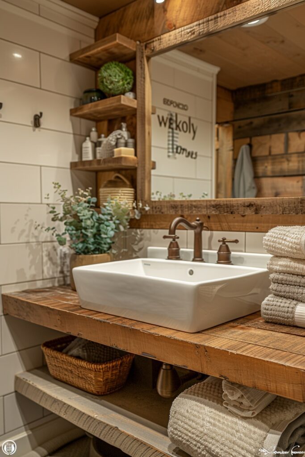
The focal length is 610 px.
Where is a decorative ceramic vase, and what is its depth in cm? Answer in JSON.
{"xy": [86, 262], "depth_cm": 224.5}
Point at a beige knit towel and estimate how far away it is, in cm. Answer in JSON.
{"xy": [244, 399], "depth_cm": 162.8}
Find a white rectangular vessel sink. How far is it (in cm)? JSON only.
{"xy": [171, 291], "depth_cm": 173.1}
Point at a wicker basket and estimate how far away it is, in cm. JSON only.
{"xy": [86, 369], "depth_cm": 208.9}
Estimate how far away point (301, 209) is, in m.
1.950
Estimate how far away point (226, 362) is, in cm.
160.8
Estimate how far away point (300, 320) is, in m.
1.740
